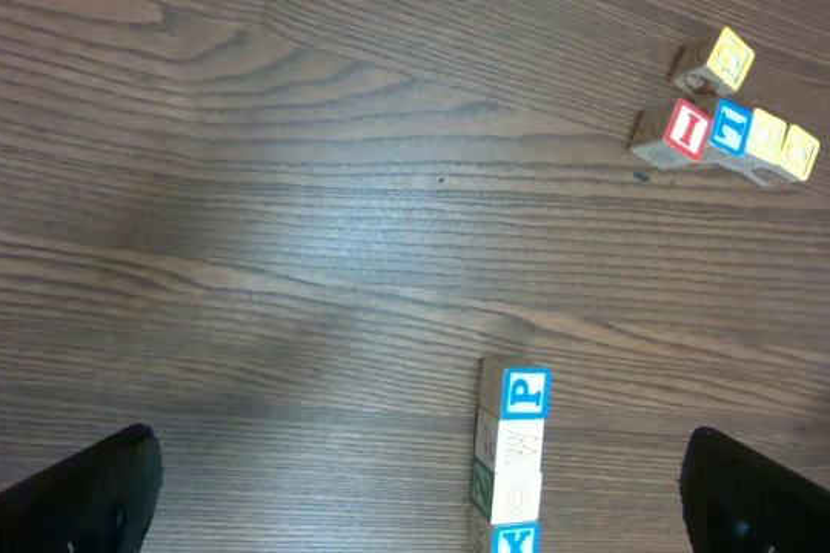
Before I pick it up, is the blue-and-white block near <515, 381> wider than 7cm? no
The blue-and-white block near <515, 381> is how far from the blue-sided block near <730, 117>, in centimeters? around 21.8cm
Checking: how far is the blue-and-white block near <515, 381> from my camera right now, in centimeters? around 27.9cm
